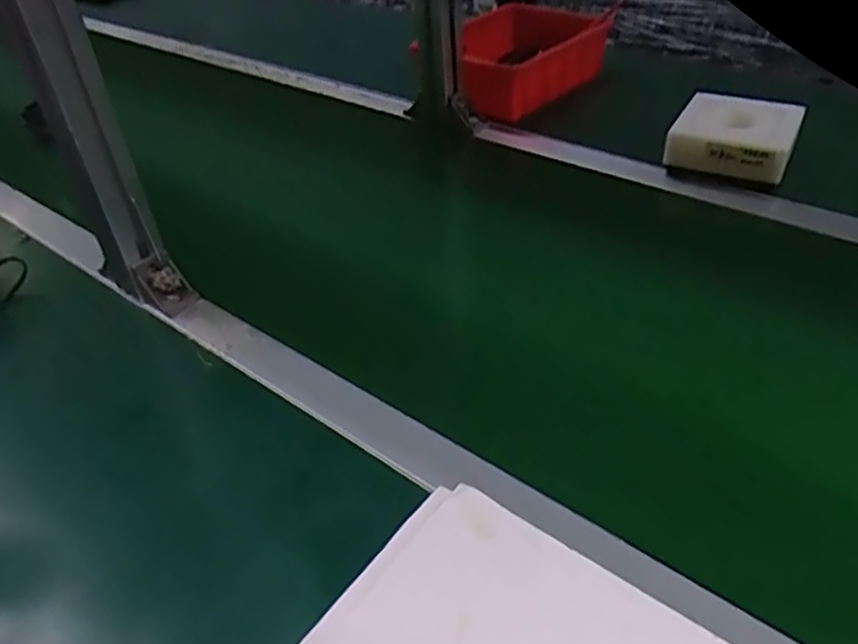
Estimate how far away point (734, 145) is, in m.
0.753
